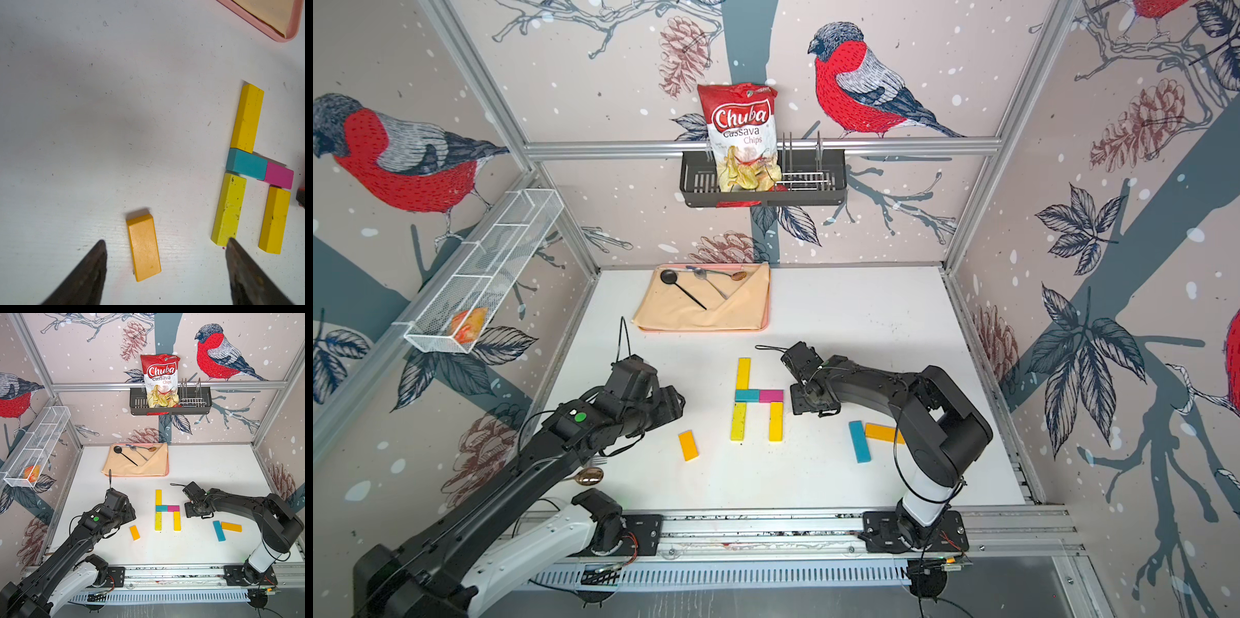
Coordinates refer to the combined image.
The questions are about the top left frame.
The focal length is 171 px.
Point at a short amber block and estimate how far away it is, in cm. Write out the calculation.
Position in the image: (144, 246)
Edge pixels: (131, 248), (157, 244)
Size in pixels = √((157 - 131)² + (248 - 244)²) = 26 px
Physical size ≈ 2.9 cm
Distance from the camera = focal length · physical size / size in pixels = 171 · 2.9 / 26 = 19.1 cm
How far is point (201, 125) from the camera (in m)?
0.229
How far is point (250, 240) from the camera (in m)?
0.255
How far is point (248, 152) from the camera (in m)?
0.239
